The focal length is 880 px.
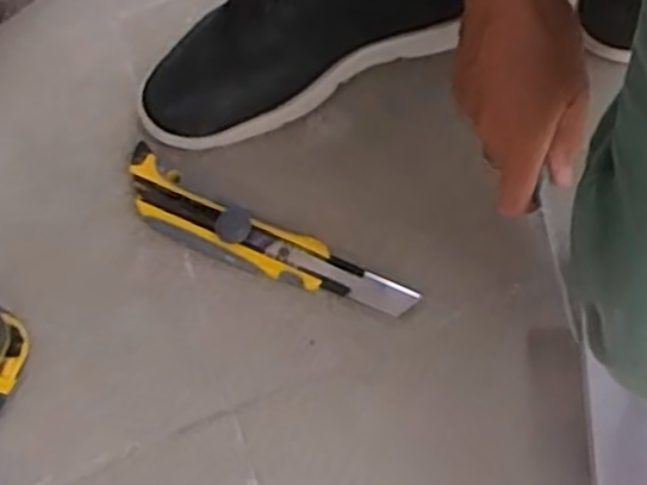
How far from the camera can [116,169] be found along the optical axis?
1.929 ft

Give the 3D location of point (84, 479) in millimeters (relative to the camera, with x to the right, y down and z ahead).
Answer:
(-132, 131, 517)

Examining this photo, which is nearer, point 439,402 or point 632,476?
point 632,476

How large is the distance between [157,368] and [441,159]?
8.50 inches

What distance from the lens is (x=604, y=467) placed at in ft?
1.515

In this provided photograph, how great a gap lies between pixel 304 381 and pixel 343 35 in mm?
211

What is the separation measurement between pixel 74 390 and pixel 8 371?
1.49 inches

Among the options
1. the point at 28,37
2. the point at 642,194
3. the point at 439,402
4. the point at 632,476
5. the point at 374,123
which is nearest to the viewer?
the point at 642,194

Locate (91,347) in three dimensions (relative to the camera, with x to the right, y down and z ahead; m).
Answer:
(-0.137, 0.061, 0.546)

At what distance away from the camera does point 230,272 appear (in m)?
0.549

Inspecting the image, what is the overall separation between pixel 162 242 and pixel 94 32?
0.573ft

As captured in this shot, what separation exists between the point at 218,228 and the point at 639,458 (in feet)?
0.887

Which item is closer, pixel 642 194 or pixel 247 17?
pixel 642 194

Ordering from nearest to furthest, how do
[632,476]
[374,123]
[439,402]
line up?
1. [632,476]
2. [439,402]
3. [374,123]

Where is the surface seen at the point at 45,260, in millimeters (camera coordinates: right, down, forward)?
(-171, 10, 567)

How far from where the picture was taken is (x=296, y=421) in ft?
1.696

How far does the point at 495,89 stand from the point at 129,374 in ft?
0.883

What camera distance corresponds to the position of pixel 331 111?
580mm

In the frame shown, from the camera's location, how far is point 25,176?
1.951 feet

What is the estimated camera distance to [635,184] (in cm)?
29.4

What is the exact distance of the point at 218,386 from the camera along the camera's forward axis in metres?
0.526

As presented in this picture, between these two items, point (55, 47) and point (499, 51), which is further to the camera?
point (55, 47)

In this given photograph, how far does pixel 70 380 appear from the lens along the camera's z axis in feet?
1.771
